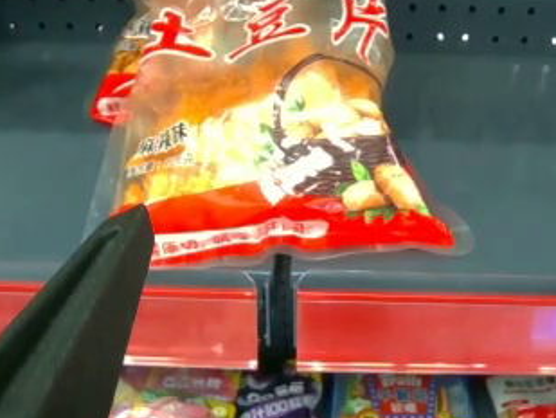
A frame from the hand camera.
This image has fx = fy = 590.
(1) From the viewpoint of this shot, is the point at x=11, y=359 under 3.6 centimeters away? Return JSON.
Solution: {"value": false}
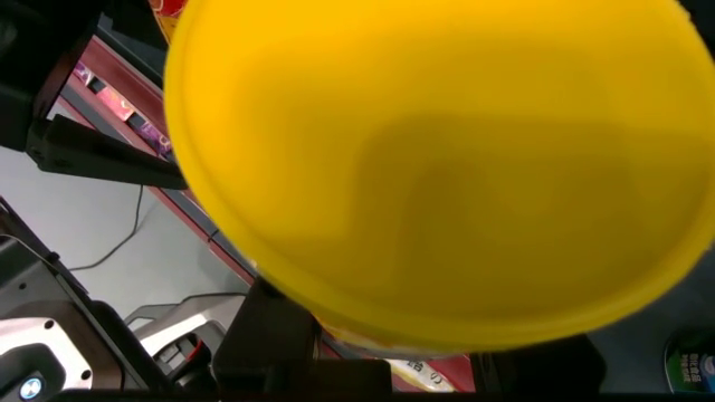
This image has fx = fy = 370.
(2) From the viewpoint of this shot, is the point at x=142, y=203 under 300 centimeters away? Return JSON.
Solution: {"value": true}
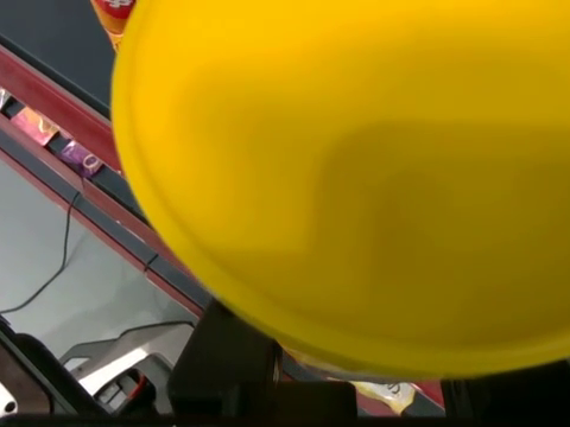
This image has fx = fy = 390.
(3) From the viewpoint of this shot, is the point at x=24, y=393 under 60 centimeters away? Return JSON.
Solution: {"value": true}
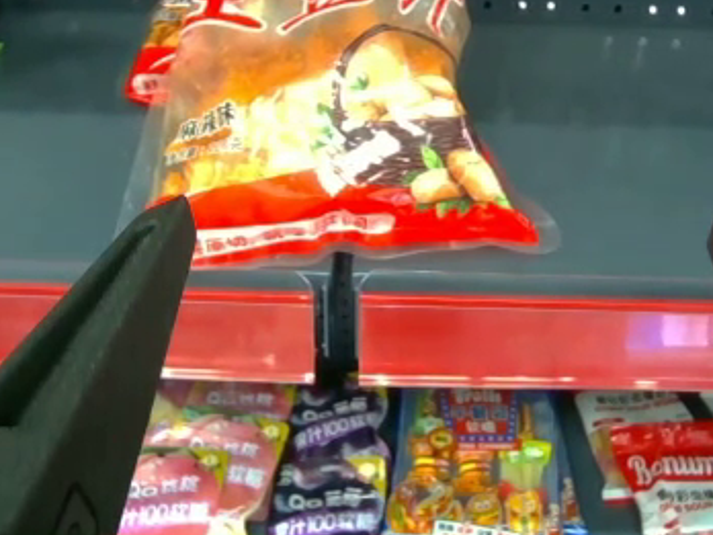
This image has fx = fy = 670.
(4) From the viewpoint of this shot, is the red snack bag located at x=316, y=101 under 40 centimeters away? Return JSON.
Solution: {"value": true}
